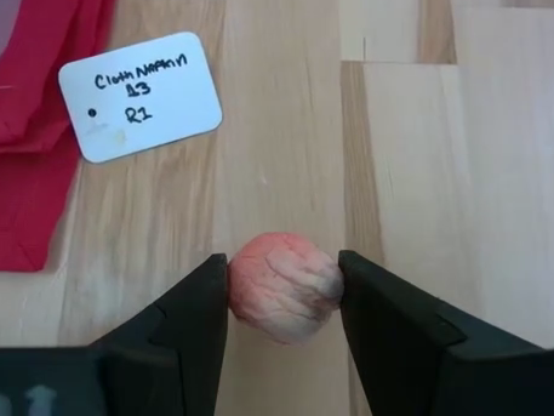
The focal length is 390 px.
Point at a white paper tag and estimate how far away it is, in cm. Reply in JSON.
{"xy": [140, 92], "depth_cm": 13.6}
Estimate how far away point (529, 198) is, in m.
0.13
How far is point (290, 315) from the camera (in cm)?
9.2
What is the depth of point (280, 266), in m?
0.10
